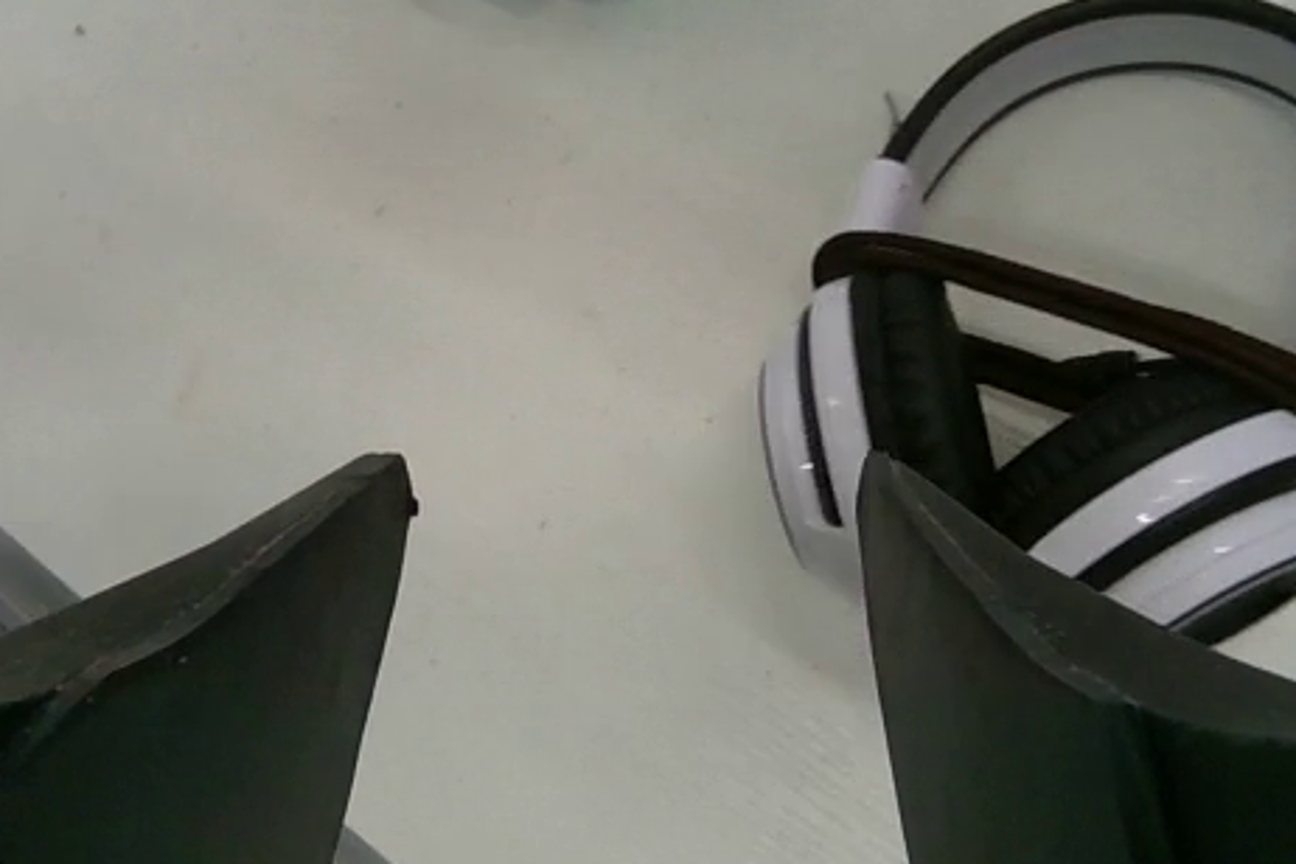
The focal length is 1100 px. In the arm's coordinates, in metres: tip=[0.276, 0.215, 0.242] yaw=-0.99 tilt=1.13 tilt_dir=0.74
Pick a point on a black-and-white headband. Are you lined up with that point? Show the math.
Black-and-white headband: at (1182, 37)
Going straight down, the gripper lands at: (833, 541)
Gap right in the picture ≈ 0.102 m
Gap up in the picture ≈ 0.155 m
Picture right, in the arm's axes = (cos(yaw), sin(yaw)) = (cos(-0.99), sin(-0.99)) = (0.549, -0.836)
Picture up, in the arm's axes = (-sin(yaw), cos(yaw)) = (0.836, 0.549)
Move = gap right × picture right + gap up × picture up = 0.102 × (0.549, -0.836) + 0.155 × (0.836, 0.549) = (0.186, 0.000) m
Target = tip + move = (0.276, 0.215) + (0.186, 0.000) = (0.462, 0.215) m
Distance to move = √(0.186² + 0.000²) = 0.186 m
Lined up (within 0.02 m)? 0.186 ≥ 0.02, so no
